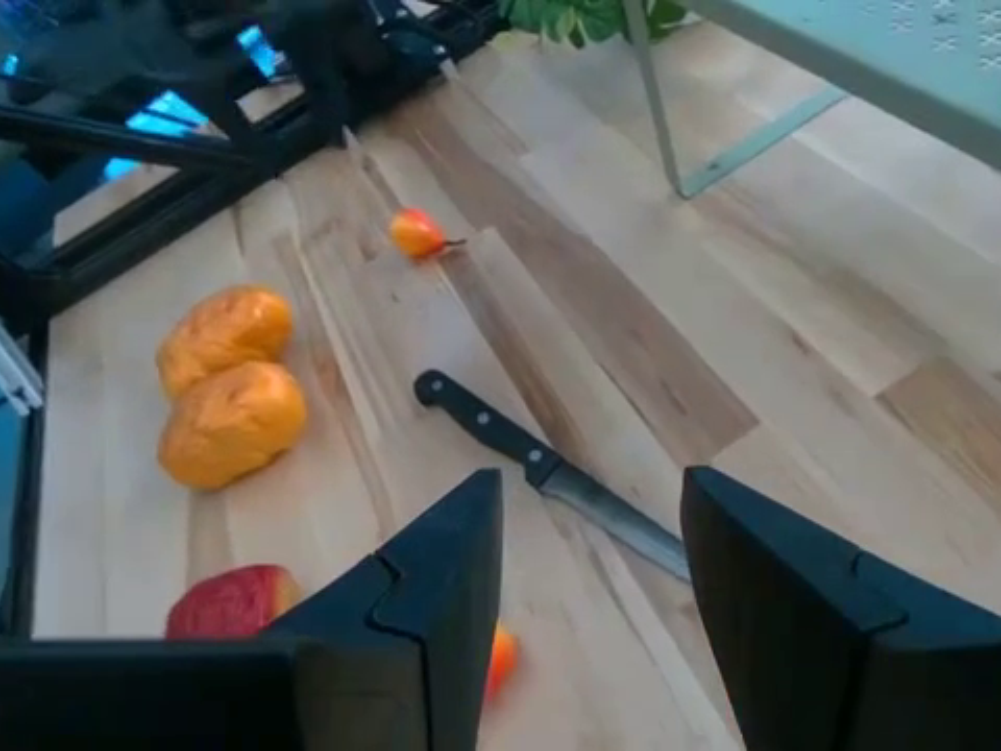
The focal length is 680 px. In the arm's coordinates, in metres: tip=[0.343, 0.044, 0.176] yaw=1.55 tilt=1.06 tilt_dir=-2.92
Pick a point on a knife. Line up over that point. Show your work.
Knife: at (555, 476)
Where the gripper would land: (765, 712)
Error right in the picture: about -0.075 m
Error up in the picture: about 0.107 m
Picture right, in the arm's axes = (cos(yaw), sin(yaw)) = (cos(1.55), sin(1.55)) = (0.021, 1.000)
Picture up, in the arm's axes = (-sin(yaw), cos(yaw)) = (-1.000, 0.021)
Move = error right * picture right + error up * picture up = -0.075 * (0.021, 1.000) + 0.107 * (-1.000, 0.021) = (-0.109, -0.073) m
Target = tip + move = (0.343, 0.044) + (-0.109, -0.073) = (0.234, -0.029) m
Length of the move = sqrt((-0.109)^2 + (-0.073)^2) = 0.131 m
Already lined up (within 0.02 m)? 0.131 >= 0.02, so no
